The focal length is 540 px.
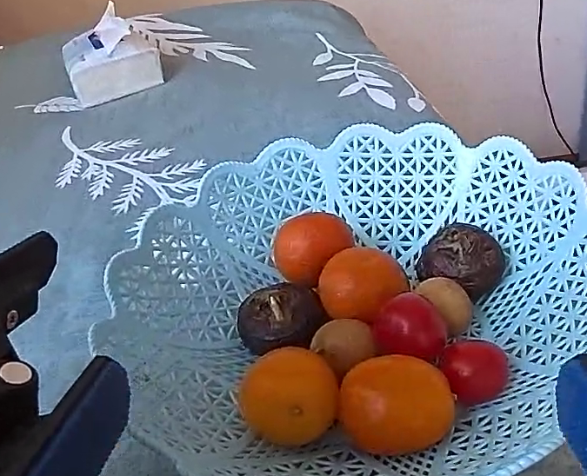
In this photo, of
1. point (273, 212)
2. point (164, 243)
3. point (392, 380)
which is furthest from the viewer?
point (273, 212)

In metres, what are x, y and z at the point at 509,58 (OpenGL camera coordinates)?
(0.616, 0.516, -1.391)

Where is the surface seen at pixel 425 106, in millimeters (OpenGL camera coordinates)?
(106, 107, -416)

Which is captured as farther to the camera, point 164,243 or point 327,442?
point 164,243

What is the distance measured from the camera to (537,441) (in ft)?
0.40

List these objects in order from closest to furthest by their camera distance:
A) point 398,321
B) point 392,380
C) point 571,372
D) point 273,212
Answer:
1. point 571,372
2. point 392,380
3. point 398,321
4. point 273,212

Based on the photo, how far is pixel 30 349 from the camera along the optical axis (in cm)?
25.3

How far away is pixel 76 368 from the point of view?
0.24 metres

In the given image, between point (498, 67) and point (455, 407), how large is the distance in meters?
1.43

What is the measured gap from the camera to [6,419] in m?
0.09

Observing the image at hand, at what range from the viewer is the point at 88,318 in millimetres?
269

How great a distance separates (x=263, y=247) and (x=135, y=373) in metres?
0.11

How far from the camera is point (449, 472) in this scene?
15.3 centimetres

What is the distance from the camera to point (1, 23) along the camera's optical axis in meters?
1.15

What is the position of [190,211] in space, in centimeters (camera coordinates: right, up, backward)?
(-5.2, 1.3, -26.5)

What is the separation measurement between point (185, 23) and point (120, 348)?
0.57 m

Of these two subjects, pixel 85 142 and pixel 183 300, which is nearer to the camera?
pixel 183 300

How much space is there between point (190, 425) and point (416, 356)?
0.284 ft

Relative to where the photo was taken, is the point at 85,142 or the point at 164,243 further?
the point at 85,142

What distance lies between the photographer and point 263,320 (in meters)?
0.23

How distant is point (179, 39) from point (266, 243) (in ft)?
1.47

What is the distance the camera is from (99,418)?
9.6 cm

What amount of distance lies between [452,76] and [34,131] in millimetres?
1219
